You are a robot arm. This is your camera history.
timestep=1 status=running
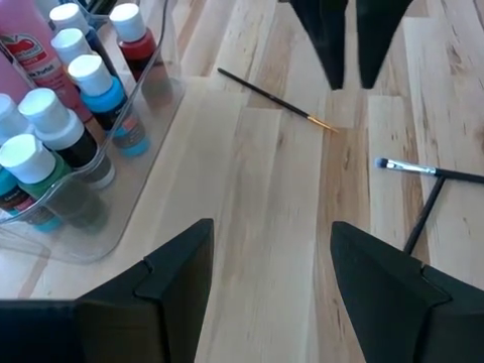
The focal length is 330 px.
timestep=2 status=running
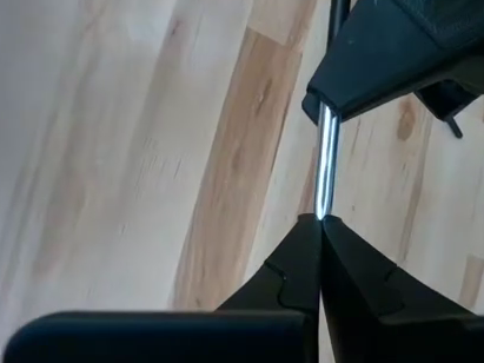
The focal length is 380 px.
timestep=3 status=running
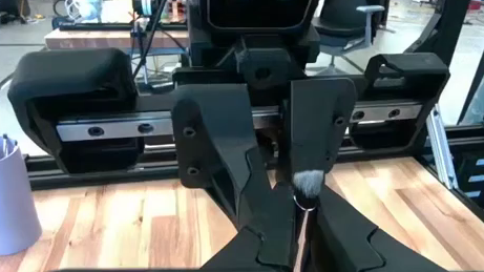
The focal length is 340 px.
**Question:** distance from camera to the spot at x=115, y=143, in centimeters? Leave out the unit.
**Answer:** 17.0

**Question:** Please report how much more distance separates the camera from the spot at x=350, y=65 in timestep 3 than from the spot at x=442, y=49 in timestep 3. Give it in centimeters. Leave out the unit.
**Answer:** 320.6

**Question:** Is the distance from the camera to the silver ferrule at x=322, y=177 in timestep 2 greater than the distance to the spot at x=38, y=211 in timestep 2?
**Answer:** nope

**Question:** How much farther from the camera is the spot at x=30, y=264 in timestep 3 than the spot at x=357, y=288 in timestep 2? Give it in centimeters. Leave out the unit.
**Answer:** 35.4

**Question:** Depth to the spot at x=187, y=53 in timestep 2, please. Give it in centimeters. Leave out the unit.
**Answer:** 22.2

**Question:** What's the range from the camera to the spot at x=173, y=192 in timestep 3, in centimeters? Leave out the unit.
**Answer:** 54.2

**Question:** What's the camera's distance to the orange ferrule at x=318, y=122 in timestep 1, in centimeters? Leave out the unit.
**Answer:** 33.0

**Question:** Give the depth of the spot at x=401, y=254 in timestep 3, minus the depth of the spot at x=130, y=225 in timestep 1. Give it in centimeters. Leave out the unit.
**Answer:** -23.0

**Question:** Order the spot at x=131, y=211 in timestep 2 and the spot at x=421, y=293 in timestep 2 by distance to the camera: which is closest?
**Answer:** spot at x=421, y=293 in timestep 2

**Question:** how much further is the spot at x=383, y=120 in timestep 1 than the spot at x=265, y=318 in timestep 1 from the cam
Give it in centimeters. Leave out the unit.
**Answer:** 8.7

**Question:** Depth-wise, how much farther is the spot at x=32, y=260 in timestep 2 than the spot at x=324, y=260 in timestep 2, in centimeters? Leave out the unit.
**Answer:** 11.0

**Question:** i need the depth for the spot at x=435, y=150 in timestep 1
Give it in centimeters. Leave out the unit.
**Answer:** 29.9

